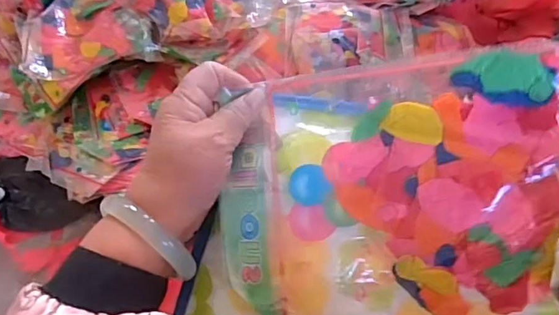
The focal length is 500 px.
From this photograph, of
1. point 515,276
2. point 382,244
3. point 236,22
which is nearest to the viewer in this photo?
point 515,276

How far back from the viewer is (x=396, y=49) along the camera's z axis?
847 mm

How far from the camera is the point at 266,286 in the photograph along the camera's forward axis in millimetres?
330

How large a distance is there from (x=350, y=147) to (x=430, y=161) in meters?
0.055

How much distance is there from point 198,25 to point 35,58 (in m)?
0.272

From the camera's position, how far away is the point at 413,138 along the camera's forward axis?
326 millimetres

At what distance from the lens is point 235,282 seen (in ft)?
1.083

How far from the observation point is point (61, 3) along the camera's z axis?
89.3 centimetres

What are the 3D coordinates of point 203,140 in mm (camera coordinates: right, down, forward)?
(-48, -11, 319)

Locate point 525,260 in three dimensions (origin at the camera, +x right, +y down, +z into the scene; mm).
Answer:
(153, 64, 301)

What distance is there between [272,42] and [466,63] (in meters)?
0.565

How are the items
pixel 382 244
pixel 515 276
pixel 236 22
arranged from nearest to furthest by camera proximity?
pixel 515 276
pixel 382 244
pixel 236 22

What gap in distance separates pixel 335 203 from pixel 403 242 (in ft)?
0.171

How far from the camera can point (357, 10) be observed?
83.8 centimetres

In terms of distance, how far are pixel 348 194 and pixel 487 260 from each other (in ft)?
0.323

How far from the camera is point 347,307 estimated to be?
1.114 feet

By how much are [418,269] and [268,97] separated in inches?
6.19

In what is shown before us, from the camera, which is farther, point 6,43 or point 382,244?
point 6,43

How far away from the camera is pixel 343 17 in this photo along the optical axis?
83.1 centimetres

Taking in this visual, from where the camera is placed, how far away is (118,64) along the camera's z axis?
2.966 feet

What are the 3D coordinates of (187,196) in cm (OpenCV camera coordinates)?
(-5.7, 2.5, 31.5)

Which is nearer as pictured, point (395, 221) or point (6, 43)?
point (395, 221)

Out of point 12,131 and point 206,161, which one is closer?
point 206,161
